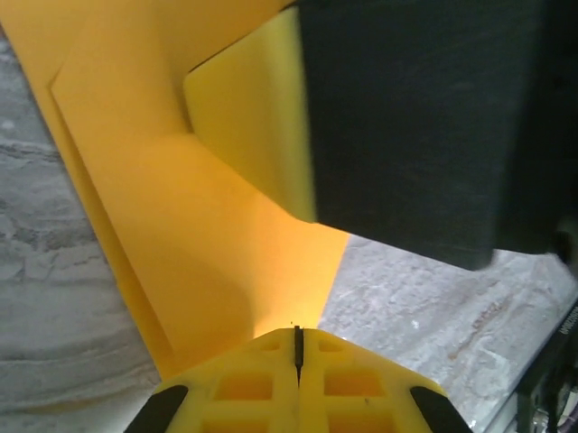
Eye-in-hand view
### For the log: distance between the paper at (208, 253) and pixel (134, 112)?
3.9 centimetres.

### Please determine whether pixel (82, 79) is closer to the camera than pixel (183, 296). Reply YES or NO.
YES.

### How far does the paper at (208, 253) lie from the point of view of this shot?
9.4 centimetres.

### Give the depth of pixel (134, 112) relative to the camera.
7.8 centimetres.

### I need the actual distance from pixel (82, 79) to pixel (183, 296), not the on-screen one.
5.5 centimetres.

